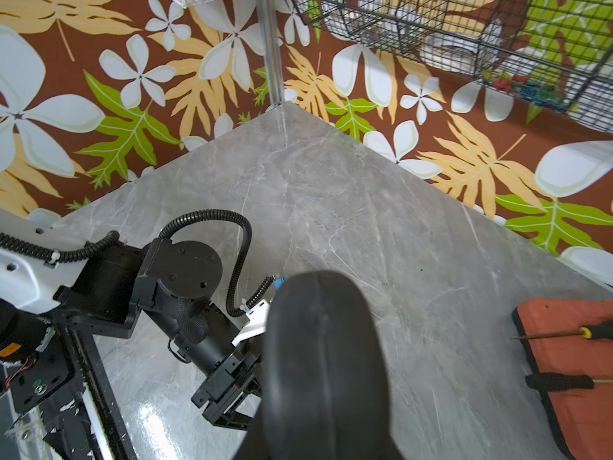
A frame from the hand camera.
From the camera's viewpoint, the farther of the point at (484, 97) and the point at (95, 142) is the point at (95, 142).
Looking at the point at (609, 192) and the point at (591, 444), the one further back is the point at (609, 192).
The distance from the camera to the point at (452, 422) is 35.3 cm.
The camera is separated from the point at (586, 283) by 45.5 cm.
The z-distance from the camera to the point at (122, 138) is 65.2 cm.
The point at (95, 142) and the point at (452, 422) are 86.6 cm apart.
distance from the point at (609, 192) to the point at (122, 138) is roughly 99.1 cm
